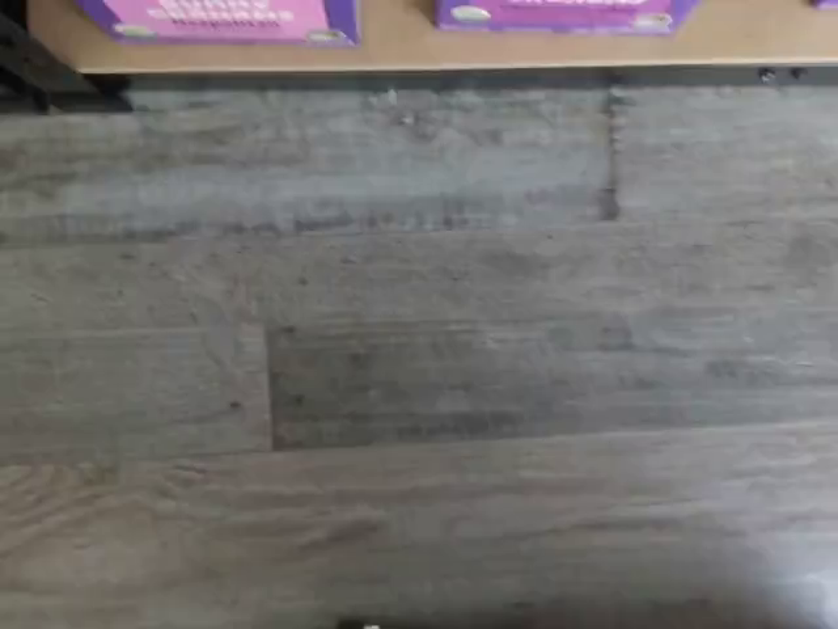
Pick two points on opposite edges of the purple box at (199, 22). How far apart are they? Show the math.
Real span ≈ 13.6 cm
Edge pixels: (97, 22), (358, 22)
Span in pixels = 358 - 97 = 261 px
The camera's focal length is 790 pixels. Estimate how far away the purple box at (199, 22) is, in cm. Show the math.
Depth = focal length * real span / span in pixels = 790 * 13.6 / 261 = 41.2 cm
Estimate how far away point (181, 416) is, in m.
0.525
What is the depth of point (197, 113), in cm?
52.7
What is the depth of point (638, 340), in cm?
53.5
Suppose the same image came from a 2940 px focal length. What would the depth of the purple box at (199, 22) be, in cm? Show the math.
Depth = focal length * real span / span in pixels = 2940 * 13.6 / 261 = 153.2 cm
